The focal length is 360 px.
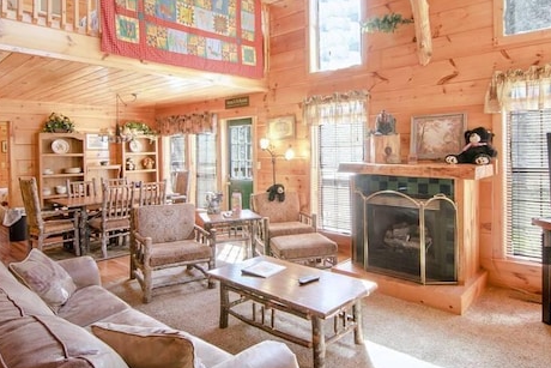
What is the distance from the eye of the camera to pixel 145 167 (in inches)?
309

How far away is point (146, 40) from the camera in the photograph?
3808mm

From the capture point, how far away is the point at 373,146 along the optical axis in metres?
3.96

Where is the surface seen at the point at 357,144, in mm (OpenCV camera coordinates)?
(1068, -519, 4560)

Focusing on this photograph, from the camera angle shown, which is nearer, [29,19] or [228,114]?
[29,19]

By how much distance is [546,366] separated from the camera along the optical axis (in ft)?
7.33

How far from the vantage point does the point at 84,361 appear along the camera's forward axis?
1042mm

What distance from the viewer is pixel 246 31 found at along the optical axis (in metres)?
4.76

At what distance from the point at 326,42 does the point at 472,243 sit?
3112 millimetres

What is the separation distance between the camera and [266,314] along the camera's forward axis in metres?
3.09

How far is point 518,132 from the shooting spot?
327 cm

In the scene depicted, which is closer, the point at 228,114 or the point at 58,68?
the point at 58,68

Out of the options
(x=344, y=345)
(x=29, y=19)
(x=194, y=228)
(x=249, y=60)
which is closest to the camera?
(x=344, y=345)

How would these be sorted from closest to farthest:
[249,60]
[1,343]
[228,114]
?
1. [1,343]
2. [249,60]
3. [228,114]

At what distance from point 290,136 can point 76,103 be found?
4.51m

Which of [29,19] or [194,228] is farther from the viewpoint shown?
[194,228]

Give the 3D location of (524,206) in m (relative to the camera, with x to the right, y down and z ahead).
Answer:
(2.39, 0.21, 3.32)

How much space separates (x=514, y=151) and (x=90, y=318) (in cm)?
370

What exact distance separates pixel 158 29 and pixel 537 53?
377 cm

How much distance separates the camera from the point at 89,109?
7.27m

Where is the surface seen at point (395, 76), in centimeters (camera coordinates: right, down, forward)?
(140, -125, 400)

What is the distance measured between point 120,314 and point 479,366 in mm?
2217

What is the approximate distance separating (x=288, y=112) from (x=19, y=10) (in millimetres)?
3155
